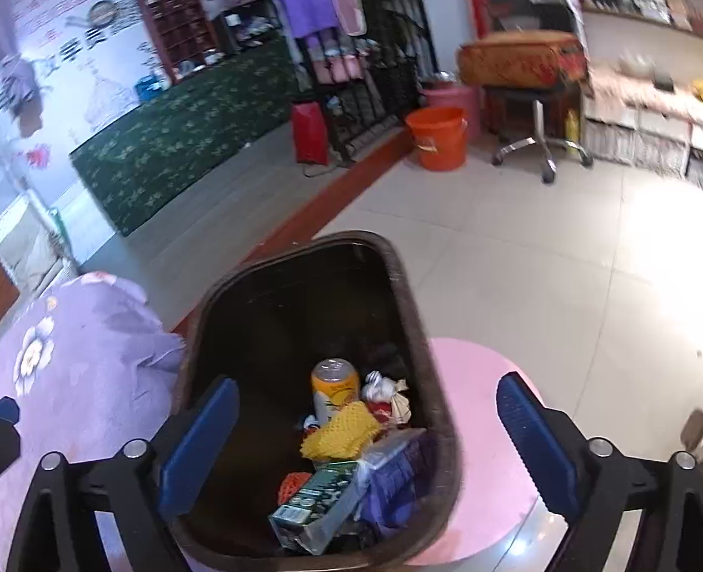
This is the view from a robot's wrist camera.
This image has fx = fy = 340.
Question: How far does the camera sit from the orange bucket at (437,140)?
1) 2.179m
2) 1.427m
3) 3.325m
4) 0.935m
Answer: 2) 1.427m

Question: whats closer to the camera the crumpled white paper wad at (387,390) or the dark trash bin at (421,348)
1) the crumpled white paper wad
2) the dark trash bin
Answer: 2) the dark trash bin

Question: Checking: how far is the orange can at (334,388) from my camera right now?
1) 0.410m
2) 0.837m
Answer: 1) 0.410m

Question: Which is more close to camera, pixel (332,271) or the green carton at (312,499)?
1) pixel (332,271)
2) the green carton at (312,499)
Answer: 2) the green carton at (312,499)

Question: Estimate depth: the round pink mat at (484,459).
1) 0.779m
2) 0.402m
3) 1.507m
Answer: 2) 0.402m

Question: Roughly how far is the round pink mat at (484,459) from the crumpled white paper wad at (387,390) in the actual scene?
1) 0.522m
2) 0.171m
3) 0.098m
4) 0.299m
Answer: 2) 0.171m

Question: From this vantage point, how far off is pixel (187,279)?
1) 0.792m
2) 1.305m
3) 0.481m
Answer: 2) 1.305m

